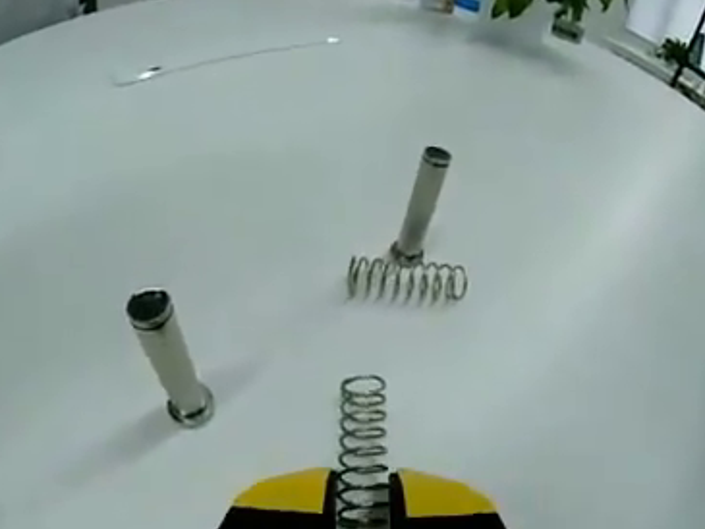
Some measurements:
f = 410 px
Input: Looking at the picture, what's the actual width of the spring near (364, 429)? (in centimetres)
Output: The spring near (364, 429) measures 1.6 centimetres across.
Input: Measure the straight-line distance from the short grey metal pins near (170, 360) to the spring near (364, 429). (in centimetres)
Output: The distance of the short grey metal pins near (170, 360) from the spring near (364, 429) is about 7.0 centimetres.
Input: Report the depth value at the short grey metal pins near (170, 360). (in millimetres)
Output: The depth of the short grey metal pins near (170, 360) is 97 millimetres.
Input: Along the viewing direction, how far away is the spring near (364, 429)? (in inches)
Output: Relative to the camera, the spring near (364, 429) sits at a depth of 5.3 inches.
